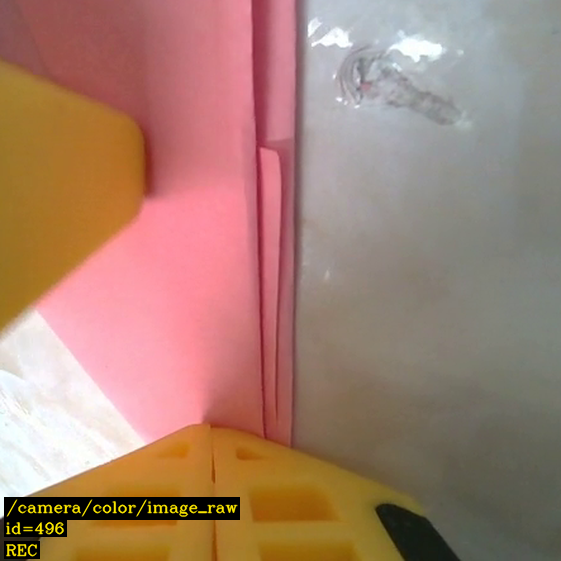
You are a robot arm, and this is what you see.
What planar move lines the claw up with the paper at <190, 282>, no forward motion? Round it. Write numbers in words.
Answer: left zero centimetres, then up three centimetres
